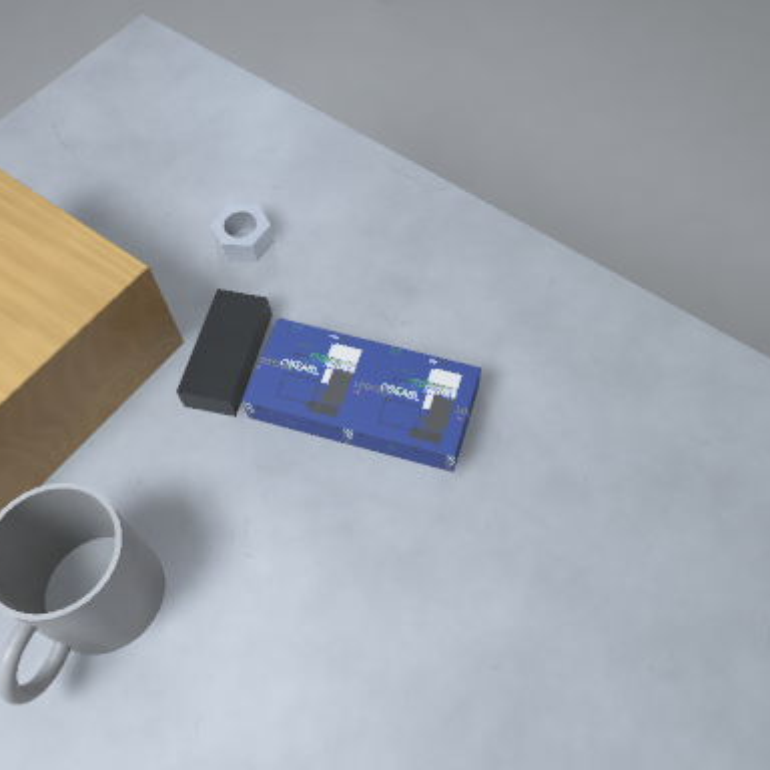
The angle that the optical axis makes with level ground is 61°.
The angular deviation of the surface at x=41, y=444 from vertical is 0°.
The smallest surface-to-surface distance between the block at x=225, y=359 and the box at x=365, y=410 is 0.3 inches.
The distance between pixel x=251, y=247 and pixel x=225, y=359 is 3.8 inches.
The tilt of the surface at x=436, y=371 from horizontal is 0°.
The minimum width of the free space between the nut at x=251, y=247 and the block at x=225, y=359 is 1.5 inches.
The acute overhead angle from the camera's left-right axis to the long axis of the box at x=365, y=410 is 17°.
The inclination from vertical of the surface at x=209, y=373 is 90°.
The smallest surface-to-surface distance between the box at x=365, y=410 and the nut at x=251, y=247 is 2.8 inches.
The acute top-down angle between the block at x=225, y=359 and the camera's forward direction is 17°.
